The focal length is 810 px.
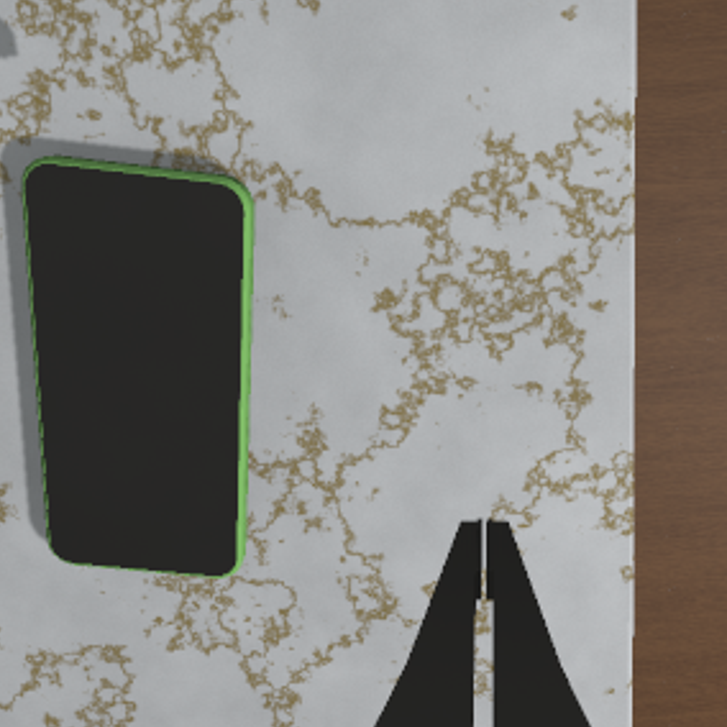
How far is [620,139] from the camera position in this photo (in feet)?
0.83

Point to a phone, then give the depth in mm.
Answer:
(142, 362), 289 mm

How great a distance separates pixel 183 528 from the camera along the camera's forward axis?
0.31 meters

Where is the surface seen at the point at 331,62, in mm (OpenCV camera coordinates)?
(-9, -93, 258)

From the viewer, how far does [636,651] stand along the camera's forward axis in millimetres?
1408

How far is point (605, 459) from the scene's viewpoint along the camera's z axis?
0.29m

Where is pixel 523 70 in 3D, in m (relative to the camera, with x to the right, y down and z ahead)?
(0.050, -0.092, 0.251)

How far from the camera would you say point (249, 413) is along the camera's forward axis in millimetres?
298

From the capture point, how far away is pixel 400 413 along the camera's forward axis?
0.29 m

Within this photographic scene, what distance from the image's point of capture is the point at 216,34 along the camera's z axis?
0.26 metres

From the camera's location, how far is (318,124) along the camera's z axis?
26.4cm
